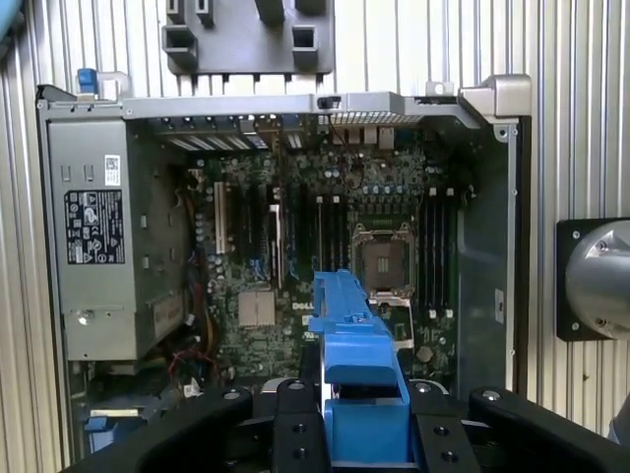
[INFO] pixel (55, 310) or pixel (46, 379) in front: Pixel (55, 310).
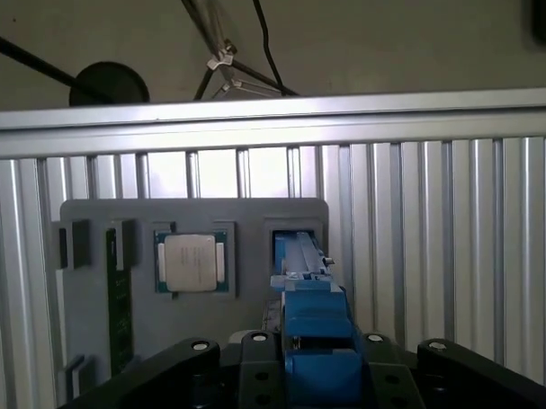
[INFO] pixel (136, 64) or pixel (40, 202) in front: Pixel (40, 202).
